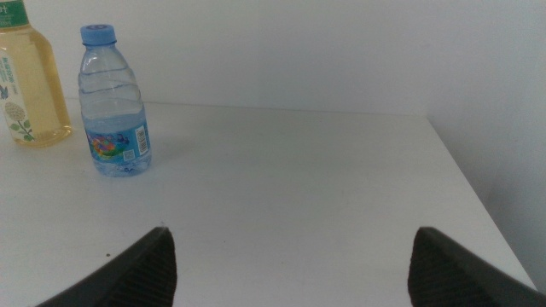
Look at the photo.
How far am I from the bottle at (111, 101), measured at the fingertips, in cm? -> Close to 34 cm.
